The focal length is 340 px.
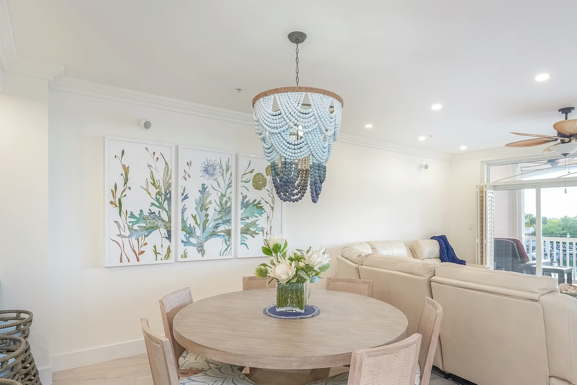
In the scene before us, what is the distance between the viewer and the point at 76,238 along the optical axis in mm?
3073

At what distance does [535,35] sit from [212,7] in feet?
6.92

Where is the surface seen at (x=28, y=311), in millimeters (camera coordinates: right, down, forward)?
(-1884, 867, 2450)

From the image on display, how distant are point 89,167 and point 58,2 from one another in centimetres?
151

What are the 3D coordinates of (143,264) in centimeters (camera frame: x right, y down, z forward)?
(-142, 71, 333)

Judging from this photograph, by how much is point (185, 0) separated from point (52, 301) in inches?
104

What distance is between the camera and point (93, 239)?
315 cm

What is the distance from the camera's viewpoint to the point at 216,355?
1.51 m

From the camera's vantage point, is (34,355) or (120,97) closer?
(34,355)

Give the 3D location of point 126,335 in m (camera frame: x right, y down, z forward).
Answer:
(-1.56, 1.39, 3.24)

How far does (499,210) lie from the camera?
605 cm

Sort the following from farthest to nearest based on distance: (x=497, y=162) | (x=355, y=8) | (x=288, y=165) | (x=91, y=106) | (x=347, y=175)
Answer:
(x=497, y=162) → (x=347, y=175) → (x=91, y=106) → (x=288, y=165) → (x=355, y=8)

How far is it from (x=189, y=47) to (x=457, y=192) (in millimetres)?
5626

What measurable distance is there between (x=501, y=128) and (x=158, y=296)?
4747 millimetres

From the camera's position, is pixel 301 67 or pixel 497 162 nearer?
pixel 301 67

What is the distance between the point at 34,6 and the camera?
2084 mm

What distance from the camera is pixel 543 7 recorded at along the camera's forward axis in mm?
2067

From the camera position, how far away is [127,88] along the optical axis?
10.9 ft

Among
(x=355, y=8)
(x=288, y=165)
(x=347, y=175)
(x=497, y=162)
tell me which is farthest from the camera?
(x=497, y=162)

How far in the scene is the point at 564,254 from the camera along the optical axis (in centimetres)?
533

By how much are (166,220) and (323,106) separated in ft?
6.91

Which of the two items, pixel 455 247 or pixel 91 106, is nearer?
pixel 91 106

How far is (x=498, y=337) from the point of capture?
227 centimetres
